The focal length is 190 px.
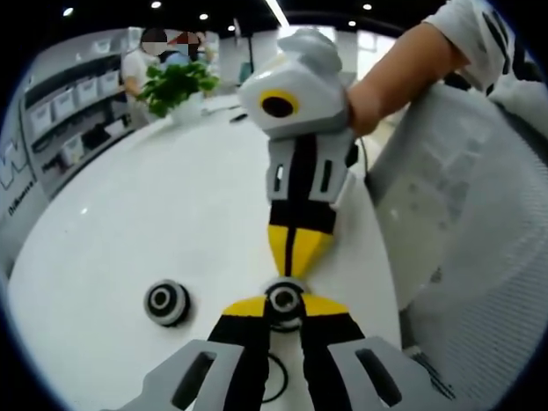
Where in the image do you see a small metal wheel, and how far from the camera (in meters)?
(286,298), 0.127 meters

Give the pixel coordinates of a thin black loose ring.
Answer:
[287, 378]

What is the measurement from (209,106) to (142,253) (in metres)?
1.124

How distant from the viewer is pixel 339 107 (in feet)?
0.375

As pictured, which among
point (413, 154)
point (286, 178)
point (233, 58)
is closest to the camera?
point (286, 178)

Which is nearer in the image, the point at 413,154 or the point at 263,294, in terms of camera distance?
the point at 263,294

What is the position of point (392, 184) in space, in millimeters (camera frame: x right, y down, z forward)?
(168, -31, 226)

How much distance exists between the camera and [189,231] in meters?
0.203

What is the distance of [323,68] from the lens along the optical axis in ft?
0.342

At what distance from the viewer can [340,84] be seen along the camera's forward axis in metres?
0.119

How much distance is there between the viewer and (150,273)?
158mm

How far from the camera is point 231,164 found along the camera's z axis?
1.069 ft

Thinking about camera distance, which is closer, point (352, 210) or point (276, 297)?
point (276, 297)

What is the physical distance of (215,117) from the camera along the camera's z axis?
2.320 ft

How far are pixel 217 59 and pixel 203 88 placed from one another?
412.4 centimetres

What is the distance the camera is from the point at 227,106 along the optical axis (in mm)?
883

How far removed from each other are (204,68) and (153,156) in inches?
18.19

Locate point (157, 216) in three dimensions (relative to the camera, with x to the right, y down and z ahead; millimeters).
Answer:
(-165, 14, 230)

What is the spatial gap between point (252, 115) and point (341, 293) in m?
0.162
